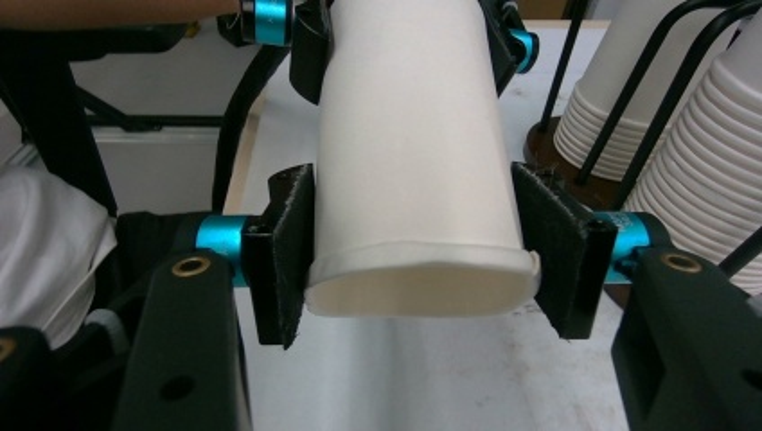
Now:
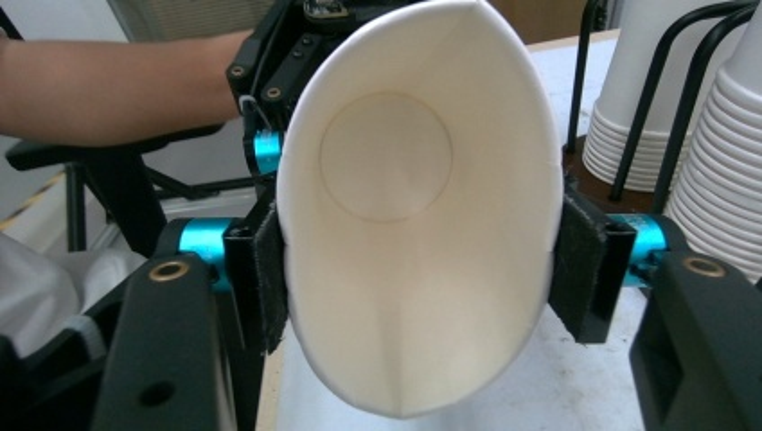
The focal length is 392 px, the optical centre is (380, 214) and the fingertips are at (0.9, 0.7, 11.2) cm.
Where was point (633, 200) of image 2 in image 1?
[598, 186]
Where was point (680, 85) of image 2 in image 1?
[673, 72]
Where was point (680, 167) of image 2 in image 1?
[653, 158]
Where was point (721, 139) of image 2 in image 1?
[703, 131]
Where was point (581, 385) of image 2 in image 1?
[528, 359]
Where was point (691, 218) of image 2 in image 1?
[655, 208]
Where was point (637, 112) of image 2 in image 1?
[619, 98]
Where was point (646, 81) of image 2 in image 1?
[635, 67]
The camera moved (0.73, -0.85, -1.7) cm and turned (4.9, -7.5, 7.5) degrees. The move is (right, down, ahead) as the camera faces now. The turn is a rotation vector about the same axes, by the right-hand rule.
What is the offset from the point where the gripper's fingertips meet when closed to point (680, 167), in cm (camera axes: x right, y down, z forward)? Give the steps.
Same point in image 1: (653, 158)
Lens distortion: small
With the camera's turn undone = (653, 158) rotated by (-4.9, 7.5, -7.5) degrees = (724, 146)
Shift in x = 724 - 680 = 44 px
Pixels from centre = 724 - 380 = 344 px
Depth = (focal length · move right - pixels from centre · move ahead) / shift = (392 · 0.73 - 344 · (-1.7)) / 44 = (286.16 - (-584.8)) / 44 = 870.96 / 44 = 19.8 cm
Right of the camera = (x - centre x) · depth / focal length = (680 - 380) · 19.8 / 392 = 15.2 cm
Down from the camera = (y - centre y) · depth / focal length = (167 - 214) · 19.8 / 392 = -2.4 cm
Offset = (right, down, depth) - fingertips = (15.2, -2.4, 19.8) - (0.9, 0.7, 11.2) = (14.3, -3.1, 8.6) cm
Between the fingers? no
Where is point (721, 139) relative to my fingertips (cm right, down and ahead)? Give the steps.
Same point in image 1: (703, 131)
Lens distortion: small
With the camera's turn undone = (703, 131) rotated by (-4.9, 7.5, -7.5) degrees = (778, 108)
Shift in x = 778 - 721 = 57 px
Pixels from centre = 778 - 380 = 398 px
Depth = (focal length · move right - pixels from centre · move ahead) / shift = (392 · 0.73 - 398 · (-1.7)) / 57 = (286.16 - (-676.6)) / 57 = 962.76 / 57 = 16.9 cm
Right of the camera ≈ 14.9 cm
Down from the camera ≈ -3.3 cm
Offset = (right, down, depth) - fingertips = (14.9, -3.3, 16.9) - (0.9, 0.7, 11.2) = (14.0, -4.0, 5.7) cm
Between the fingers? no
